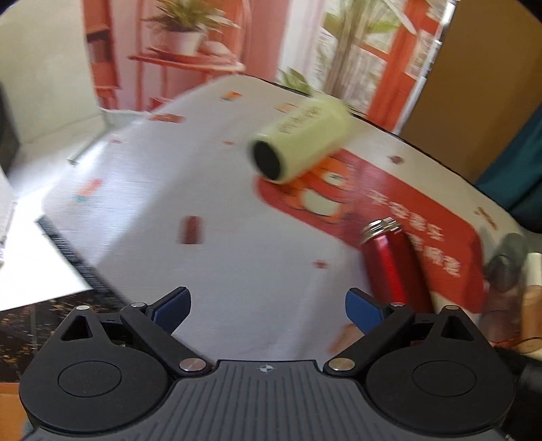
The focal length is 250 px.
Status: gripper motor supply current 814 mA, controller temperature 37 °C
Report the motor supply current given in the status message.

814 mA

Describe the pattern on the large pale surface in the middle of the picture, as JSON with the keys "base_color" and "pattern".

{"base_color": "white", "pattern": "red panels and scattered small squares"}

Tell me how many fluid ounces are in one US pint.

There are 16 US fluid ounces in one US pint.

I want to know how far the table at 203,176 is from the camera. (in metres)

0.308 m

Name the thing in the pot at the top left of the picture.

A green plant

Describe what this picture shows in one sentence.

A black gripper reaches over a white and red patterned surface with a pale yellow-green cylindrical object and a dark red cylindrical object on it.

